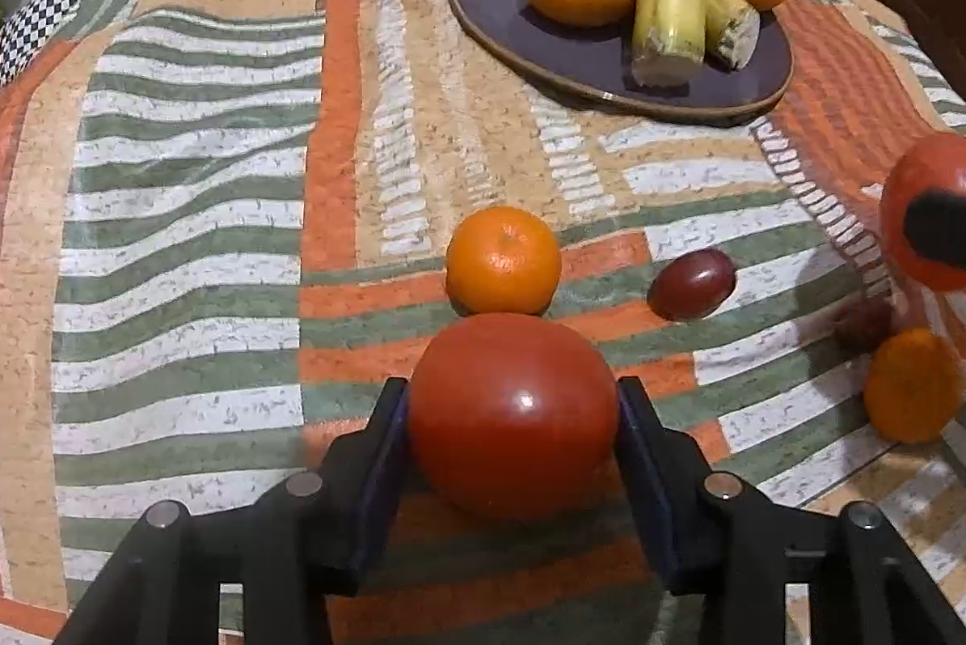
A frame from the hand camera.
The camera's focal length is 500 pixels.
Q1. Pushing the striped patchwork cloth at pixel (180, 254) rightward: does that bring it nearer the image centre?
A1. yes

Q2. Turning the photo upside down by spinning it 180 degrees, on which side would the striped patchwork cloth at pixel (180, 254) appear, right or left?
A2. right

